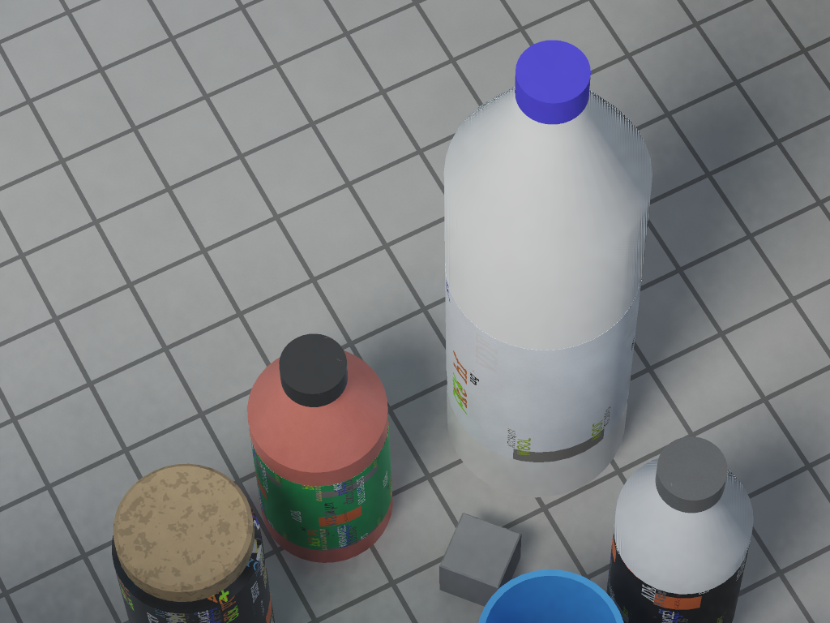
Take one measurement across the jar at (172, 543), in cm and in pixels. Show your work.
Physical size ~ 6.6 cm
Endpoints: (112, 543), (262, 543)
Size in the image = 262 - 112 = 150 px
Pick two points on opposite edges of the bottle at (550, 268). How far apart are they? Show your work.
Physical size ~ 8.6 cm
Endpoints: (445, 268), (642, 268)
Size in the image = 642 - 445 = 197 px
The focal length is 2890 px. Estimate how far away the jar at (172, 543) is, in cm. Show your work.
Distance = focal length * physical size / size in the image = 2890 * 6.6 / 150 = 127.2 cm
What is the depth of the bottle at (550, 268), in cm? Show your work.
Distance = focal length * physical size / size in the image = 2890 * 8.6 / 197 = 126.2 cm
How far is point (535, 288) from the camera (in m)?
1.219
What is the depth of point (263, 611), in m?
1.309
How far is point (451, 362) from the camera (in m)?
1.343
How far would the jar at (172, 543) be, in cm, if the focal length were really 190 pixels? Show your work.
Distance = focal length * physical size / size in the image = 190 * 6.6 / 150 = 8.4 cm
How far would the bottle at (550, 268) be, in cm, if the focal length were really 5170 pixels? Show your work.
Distance = focal length * physical size / size in the image = 5170 * 8.6 / 197 = 225.7 cm
